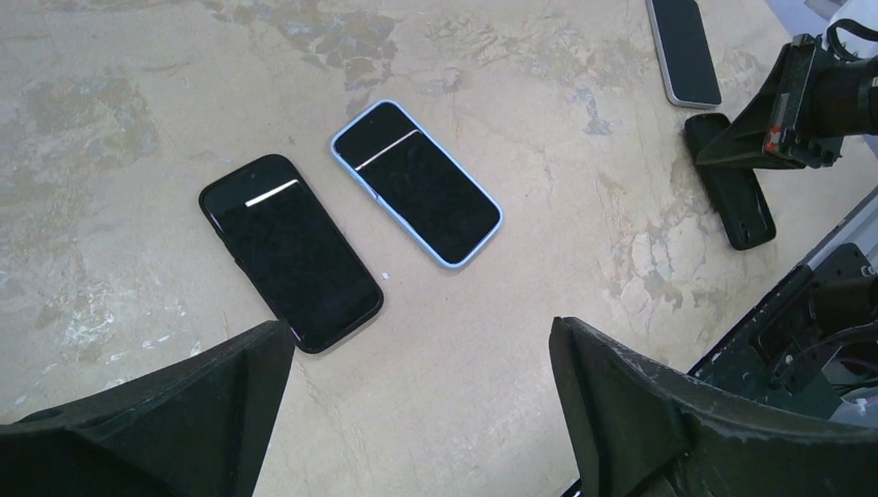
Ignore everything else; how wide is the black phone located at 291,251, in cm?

7 cm

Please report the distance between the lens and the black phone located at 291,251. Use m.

0.34 m

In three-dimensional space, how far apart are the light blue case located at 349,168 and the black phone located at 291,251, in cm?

8 cm

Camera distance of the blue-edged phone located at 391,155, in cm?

38 cm

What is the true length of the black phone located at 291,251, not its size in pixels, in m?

0.15 m

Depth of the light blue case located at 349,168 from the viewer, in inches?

14 in

